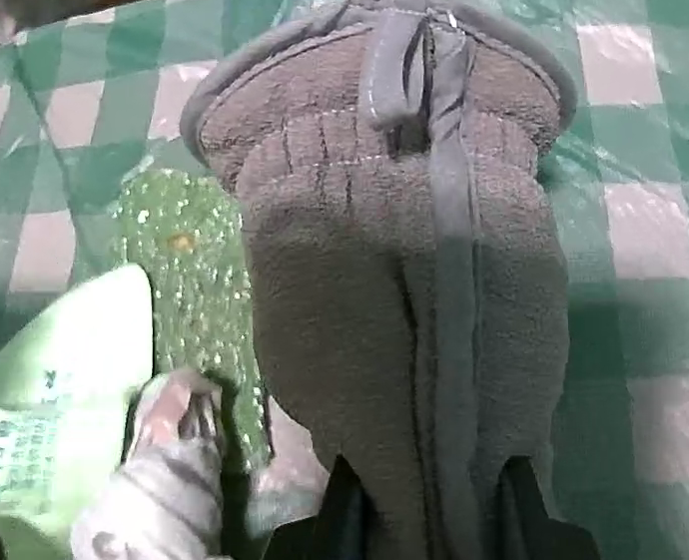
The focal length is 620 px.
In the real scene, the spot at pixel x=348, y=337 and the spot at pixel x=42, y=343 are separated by 0.139 metres, point to point.
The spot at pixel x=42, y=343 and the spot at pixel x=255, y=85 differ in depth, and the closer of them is the spot at pixel x=255, y=85.
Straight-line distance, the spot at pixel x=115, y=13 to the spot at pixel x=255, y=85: 0.185 metres.
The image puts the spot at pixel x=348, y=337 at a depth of 0.114 metres.
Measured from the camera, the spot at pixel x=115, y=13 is 0.268 metres away.
